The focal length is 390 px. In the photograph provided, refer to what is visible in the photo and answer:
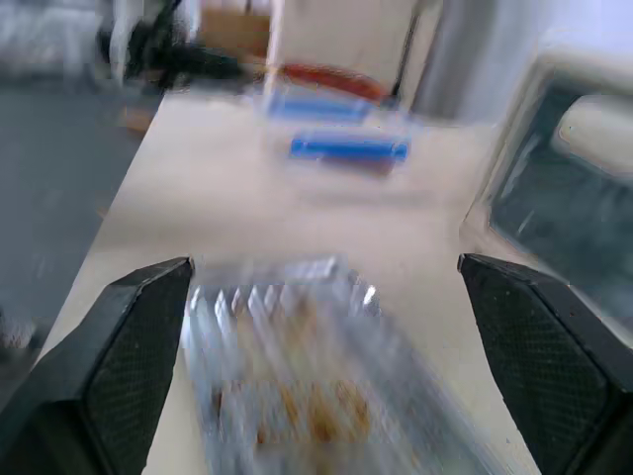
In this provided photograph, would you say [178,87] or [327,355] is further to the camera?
[178,87]

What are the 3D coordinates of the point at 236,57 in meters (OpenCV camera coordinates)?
(-0.060, -0.145, 0.312)

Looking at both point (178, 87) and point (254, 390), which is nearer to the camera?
point (254, 390)

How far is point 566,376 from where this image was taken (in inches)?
2.50

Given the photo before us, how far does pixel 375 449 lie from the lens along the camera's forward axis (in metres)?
0.208

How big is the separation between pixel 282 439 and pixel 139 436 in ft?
0.505

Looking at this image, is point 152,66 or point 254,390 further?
point 152,66

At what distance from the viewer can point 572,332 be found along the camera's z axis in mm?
63

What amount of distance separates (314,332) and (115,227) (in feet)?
0.654

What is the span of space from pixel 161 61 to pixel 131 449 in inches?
12.11

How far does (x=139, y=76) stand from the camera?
0.309 metres

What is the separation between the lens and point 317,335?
268mm

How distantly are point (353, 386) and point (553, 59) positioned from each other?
0.270 metres

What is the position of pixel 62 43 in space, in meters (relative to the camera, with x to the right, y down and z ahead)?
(-0.196, -0.154, 0.303)

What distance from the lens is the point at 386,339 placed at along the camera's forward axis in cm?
26.9

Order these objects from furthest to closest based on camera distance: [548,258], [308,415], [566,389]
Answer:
1. [548,258]
2. [308,415]
3. [566,389]

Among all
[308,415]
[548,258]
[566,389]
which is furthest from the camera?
[548,258]

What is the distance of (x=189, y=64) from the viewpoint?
0.306m

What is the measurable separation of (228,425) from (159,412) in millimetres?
143

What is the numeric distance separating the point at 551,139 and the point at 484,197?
0.077 m

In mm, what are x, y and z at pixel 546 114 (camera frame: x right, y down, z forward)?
(179, -94, 292)

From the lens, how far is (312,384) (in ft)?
0.776

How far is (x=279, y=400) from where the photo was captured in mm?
224
